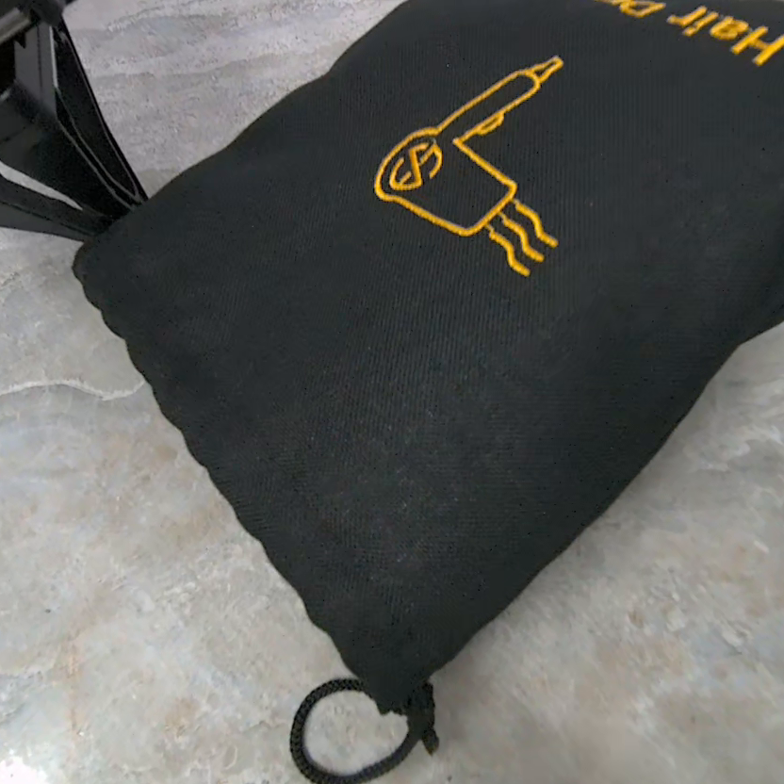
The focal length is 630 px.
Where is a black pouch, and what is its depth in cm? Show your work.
Pixel: (485, 299)
Endpoints: (236, 516), (778, 1)
Size in the image = √((778 − 236)² + (516 − 1)²) = 748 px
Real size ≈ 21.2 cm
Distance from the camera = focal length × real size / size in the image = 630 × 21.2 / 748 = 17.9 cm
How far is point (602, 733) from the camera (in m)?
0.19
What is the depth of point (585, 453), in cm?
17.0
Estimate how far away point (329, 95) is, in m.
0.22
